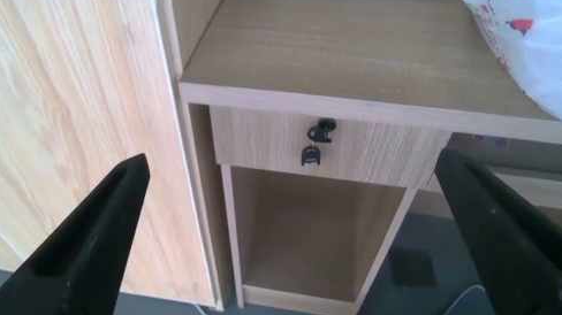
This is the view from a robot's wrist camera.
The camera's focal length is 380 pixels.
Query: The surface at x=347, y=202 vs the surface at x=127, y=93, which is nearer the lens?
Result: The surface at x=127, y=93
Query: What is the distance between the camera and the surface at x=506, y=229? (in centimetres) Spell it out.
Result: Nine centimetres
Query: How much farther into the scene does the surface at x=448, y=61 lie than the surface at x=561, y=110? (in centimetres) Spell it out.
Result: Nine centimetres
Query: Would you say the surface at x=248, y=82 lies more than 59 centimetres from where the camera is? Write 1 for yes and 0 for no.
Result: 0
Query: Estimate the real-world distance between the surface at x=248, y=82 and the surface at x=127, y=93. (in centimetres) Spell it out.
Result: Fifteen centimetres
